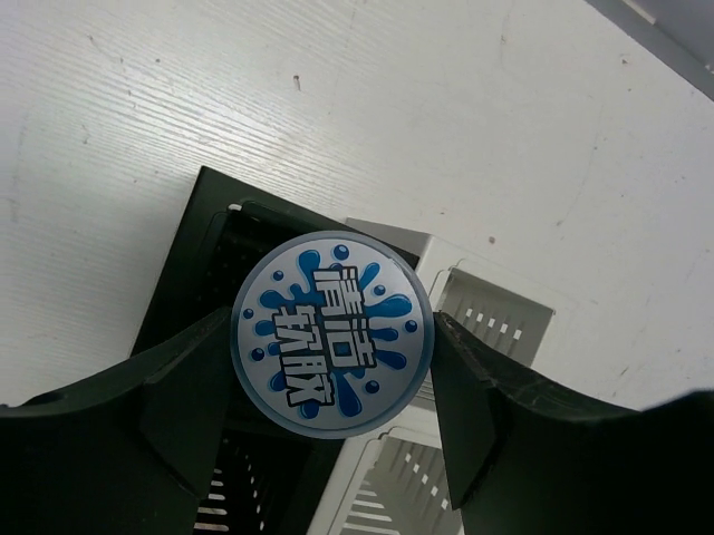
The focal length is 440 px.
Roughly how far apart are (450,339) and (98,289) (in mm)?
254

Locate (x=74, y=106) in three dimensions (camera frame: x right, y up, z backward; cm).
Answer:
(-16.6, 10.0, -26.2)

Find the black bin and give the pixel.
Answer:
(192,240)

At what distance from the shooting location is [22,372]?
0.278m

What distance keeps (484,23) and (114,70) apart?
27.1 cm

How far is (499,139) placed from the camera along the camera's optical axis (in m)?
0.364

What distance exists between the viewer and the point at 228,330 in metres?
0.135

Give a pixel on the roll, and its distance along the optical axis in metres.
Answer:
(331,333), 0.132 metres

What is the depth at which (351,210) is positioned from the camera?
33.2 cm

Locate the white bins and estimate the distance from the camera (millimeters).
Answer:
[491,314], 291 millimeters

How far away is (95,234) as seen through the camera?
0.278m

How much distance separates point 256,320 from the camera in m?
0.135

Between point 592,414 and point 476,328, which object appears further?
point 476,328

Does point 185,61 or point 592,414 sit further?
point 185,61

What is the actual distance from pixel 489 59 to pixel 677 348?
0.391 meters

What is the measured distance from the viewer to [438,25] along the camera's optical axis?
12.94 inches

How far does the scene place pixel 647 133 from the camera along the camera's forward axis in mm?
417

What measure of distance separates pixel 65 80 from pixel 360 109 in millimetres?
189

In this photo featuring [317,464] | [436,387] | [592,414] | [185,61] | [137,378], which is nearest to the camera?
[592,414]

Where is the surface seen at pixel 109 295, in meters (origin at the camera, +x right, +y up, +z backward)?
(-0.157, -0.016, -0.287)
